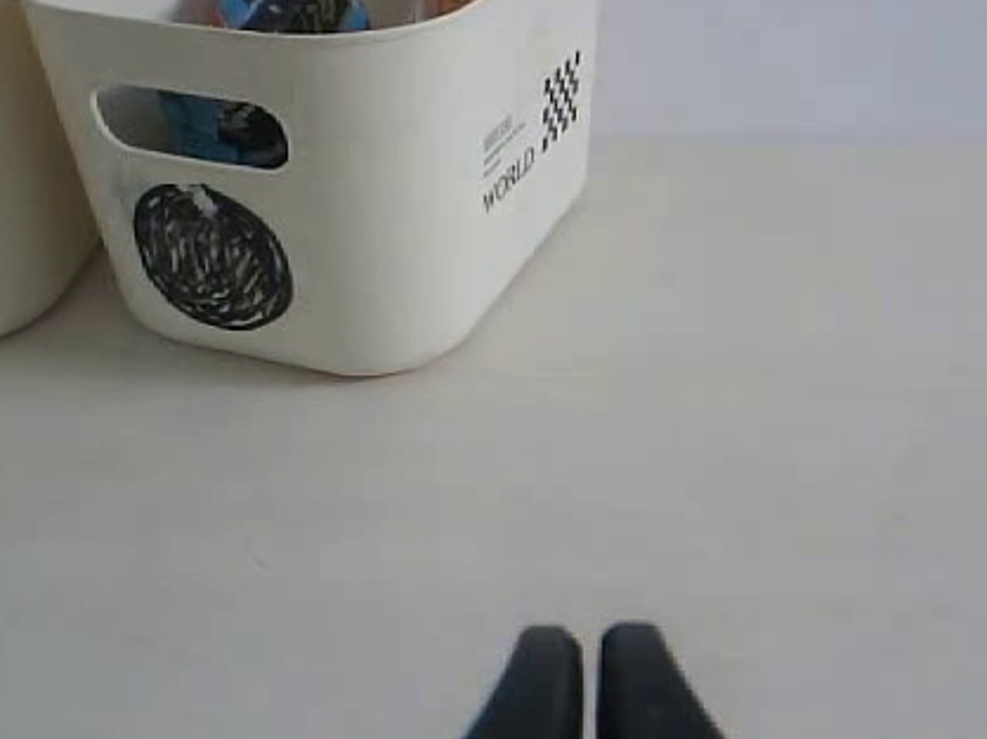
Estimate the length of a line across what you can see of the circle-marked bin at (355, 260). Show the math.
Real span ≈ 23.2 cm
Edge pixels: (67, 126), (589, 126)
Span in the image = 589 − 67 = 522 px
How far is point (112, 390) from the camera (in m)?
0.46
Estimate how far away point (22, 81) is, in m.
0.45
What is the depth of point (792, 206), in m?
0.60
